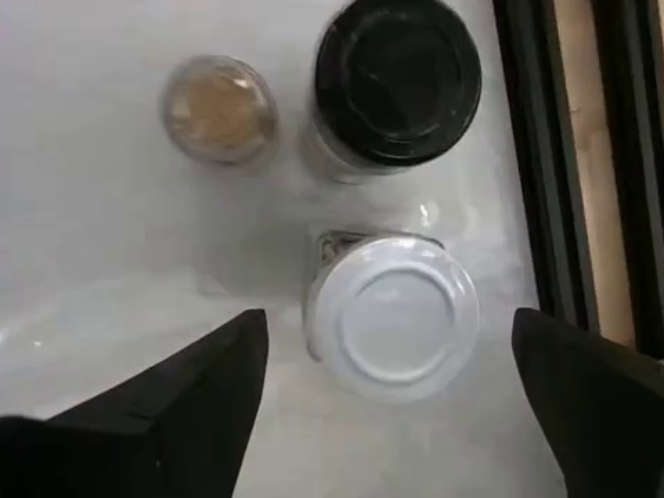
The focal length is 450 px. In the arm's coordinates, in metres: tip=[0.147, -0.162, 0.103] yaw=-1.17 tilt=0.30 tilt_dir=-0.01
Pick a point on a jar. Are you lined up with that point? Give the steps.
Jar: at (396, 317)
Spot straight below the gripper: (387, 319)
Error right in the picture ~ 0.003 m
Error up in the picture ~ 0.001 m
Picture right, in the arm's axes = (cos(yaw), sin(yaw)) = (cos(-1.17), sin(-1.17)) = (0.390, -0.921)
Picture up, in the arm's axes = (-sin(yaw), cos(yaw)) = (0.921, 0.390)
Move = error right * picture right + error up * picture up = 0.003 * (0.390, -0.921) + 0.001 * (0.921, 0.390) = (0.002, -0.002) m
Target = tip + move = (0.147, -0.162) + (0.002, -0.002) = (0.149, -0.164) m
Length of the move = sqrt(0.002**2 + (-0.002)**2) = 0.003 m
Lined up (within 0.02 m)? 0.003 < 0.02, so yes
